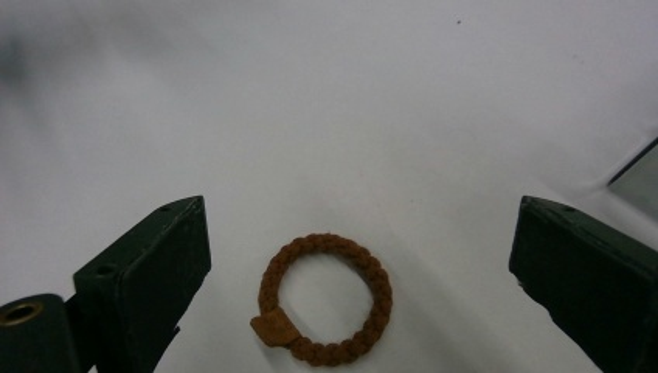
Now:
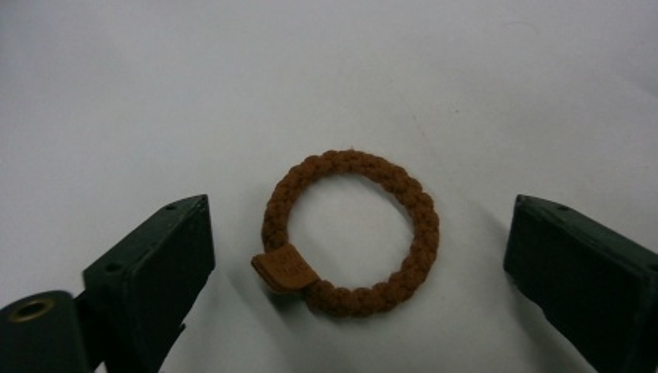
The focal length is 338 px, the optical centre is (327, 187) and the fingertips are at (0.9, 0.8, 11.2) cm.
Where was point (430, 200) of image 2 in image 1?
[386, 275]
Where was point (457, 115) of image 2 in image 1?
[411, 204]
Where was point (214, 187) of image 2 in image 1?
[222, 257]
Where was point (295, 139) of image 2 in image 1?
[286, 220]
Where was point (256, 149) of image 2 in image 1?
[256, 229]
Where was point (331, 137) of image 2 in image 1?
[313, 221]
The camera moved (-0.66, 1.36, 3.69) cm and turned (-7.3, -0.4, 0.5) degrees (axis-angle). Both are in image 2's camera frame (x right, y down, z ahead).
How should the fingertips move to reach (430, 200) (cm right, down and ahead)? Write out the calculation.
Same point in image 1: (386, 275)
Lens distortion: small
With the camera's turn undone = (386, 275) rotated by (7.3, 0.4, -0.5) degrees = (388, 230)
Shift in x = 388 - 430 = -42 px
Pixels from centre = 388 - 327 = 61 px
Depth = (focal length * move right - pixels from centre * move ahead) / shift = (338 * (-0.66) - 61 * 3.69) / (-42) = (-223.08 - 225.09) / (-42) = -448.17 / (-42) = 10.7 cm
Right of the camera = (x - centre x) * depth / focal length = (430 - 327) * 10.7 / 338 = 3.3 cm
Down from the camera = (y - centre y) * depth / focal length = (200 - 187) * 10.7 / 338 = 0.4 cm
Offset = (right, down, depth) - fingertips = (3.3, 0.4, 10.7) - (0.9, 0.8, 11.2) = (2.4, -0.4, -0.5) cm
If I closed now, would that point be between the fingertips? maybe
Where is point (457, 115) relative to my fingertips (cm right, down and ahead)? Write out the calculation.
Same point in image 1: (411, 204)
Lens distortion: small
With the camera's turn undone = (411, 204) rotated by (7.3, 0.4, -0.5) degrees = (414, 160)
Shift in y = 160 - 115 = 45 px
Pixels from centre = 160 - 187 = -27 px
Depth = (focal length * move down - pixels from centre * move ahead) / shift = (338 * 1.36 - (-27) * 3.69) / 45 = (459.68 - (-99.63)) / 45 = 559.31 / 45 = 12.4 cm
Right of the camera = (x - centre x) * depth / focal length = (457 - 327) * 12.4 / 338 = 4.8 cm
Down from the camera = (y - centre y) * depth / focal length = (115 - 187) * 12.4 / 338 = -2.6 cm
Offset = (right, down, depth) - fingertips = (4.8, -2.6, 12.4) - (0.9, 0.8, 11.2) = (3.9, -3.4, 1.2) cm
If I closed now, would that point be between the fingertips? no
